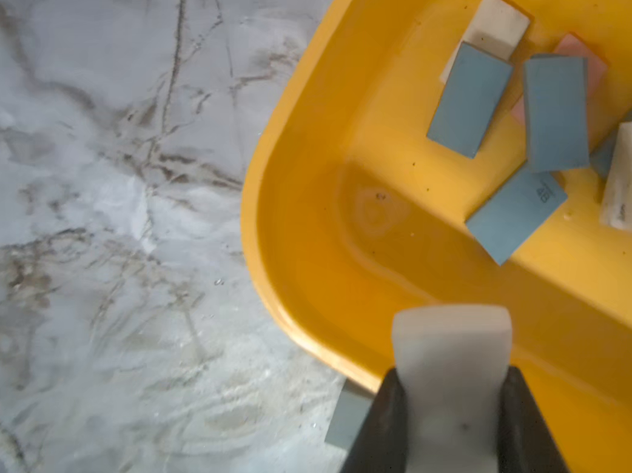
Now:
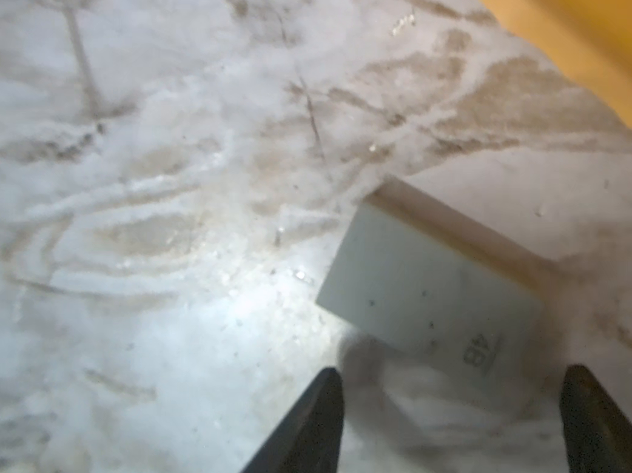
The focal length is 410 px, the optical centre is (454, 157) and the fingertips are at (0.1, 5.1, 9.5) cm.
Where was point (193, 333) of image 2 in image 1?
[260, 465]
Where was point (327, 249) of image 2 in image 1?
[327, 410]
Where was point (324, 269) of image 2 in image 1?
[327, 421]
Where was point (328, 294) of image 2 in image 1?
[330, 436]
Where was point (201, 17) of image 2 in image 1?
[254, 305]
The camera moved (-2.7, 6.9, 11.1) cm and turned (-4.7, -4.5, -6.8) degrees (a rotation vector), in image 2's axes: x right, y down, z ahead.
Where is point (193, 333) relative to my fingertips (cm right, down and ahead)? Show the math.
In image 1: (260, 465)
Lens distortion: small
With the camera's turn undone = (260, 465) rotated by (4.7, 4.5, 6.8) degrees = (277, 385)
Shift in x = 277 - 193 = 84 px
Pixels from centre = 277 - 454 = -177 px
Depth = (focal length · move right - pixels from centre · move ahead) / shift = (410 · (-2.7) - (-177) · 11.1) / 84 = (-1107 - (-1964.7)) / 84 = 857.7 / 84 = 10.2 cm
Right of the camera ≈ -6.5 cm
Down from the camera ≈ 4.1 cm
Offset = (right, down, depth) - fingertips = (-6.5, 4.1, 10.2) - (0.1, 5.1, 9.5) = (-6.6, -1.0, 0.7) cm
Between the fingers? no
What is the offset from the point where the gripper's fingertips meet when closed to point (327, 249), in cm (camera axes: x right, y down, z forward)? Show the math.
In image 1: (327, 410)
Lens distortion: small, but non-square pixels can throw off triangulation
Depth ≈ 9.7 cm
Right of the camera ≈ -3.0 cm
Down from the camera ≈ 2.0 cm
Offset = (right, down, depth) - fingertips = (-3.0, 2.0, 9.7) - (0.1, 5.1, 9.5) = (-3.1, -3.1, 0.2) cm
Between the fingers? no
